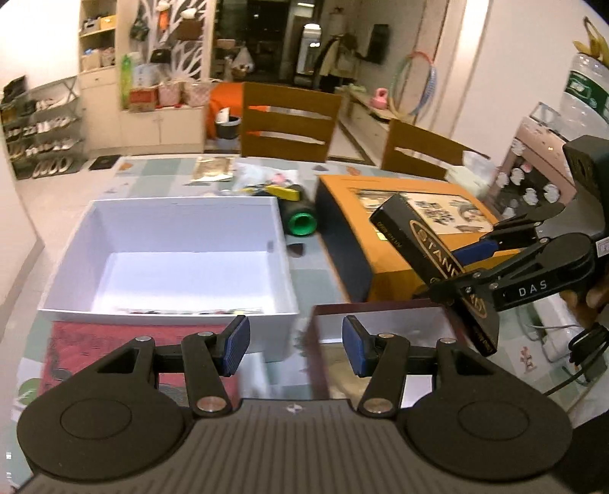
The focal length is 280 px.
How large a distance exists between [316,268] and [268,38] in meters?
4.921

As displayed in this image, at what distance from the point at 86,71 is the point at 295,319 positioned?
2.642 meters

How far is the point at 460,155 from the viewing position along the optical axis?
86.9 cm

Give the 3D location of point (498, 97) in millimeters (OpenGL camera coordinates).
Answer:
(839, 653, -815)

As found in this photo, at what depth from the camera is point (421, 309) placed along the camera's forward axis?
35.9 cm

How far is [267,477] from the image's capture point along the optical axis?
0.037 m

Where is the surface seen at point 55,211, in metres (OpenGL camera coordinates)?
(-1.796, 0.317, -1.515)

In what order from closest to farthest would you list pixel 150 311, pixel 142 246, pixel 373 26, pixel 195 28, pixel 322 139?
pixel 150 311 < pixel 142 246 < pixel 322 139 < pixel 195 28 < pixel 373 26

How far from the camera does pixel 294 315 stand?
0.267 meters

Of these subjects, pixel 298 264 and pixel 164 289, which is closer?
pixel 164 289

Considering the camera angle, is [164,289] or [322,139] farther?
[322,139]

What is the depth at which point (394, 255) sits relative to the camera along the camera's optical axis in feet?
1.207

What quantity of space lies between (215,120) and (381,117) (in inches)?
66.88

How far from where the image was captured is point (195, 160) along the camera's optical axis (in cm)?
67.3

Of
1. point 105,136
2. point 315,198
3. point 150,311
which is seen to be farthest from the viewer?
point 105,136

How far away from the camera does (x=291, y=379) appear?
330mm

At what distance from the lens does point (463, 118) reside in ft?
3.463

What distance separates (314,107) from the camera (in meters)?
1.033

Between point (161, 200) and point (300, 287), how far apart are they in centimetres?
24.6

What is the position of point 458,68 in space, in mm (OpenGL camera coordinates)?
(1489, 1715, -1872)

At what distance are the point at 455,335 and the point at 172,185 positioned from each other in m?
0.615

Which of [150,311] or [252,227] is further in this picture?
[252,227]

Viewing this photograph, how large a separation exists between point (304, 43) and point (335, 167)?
4.760 m
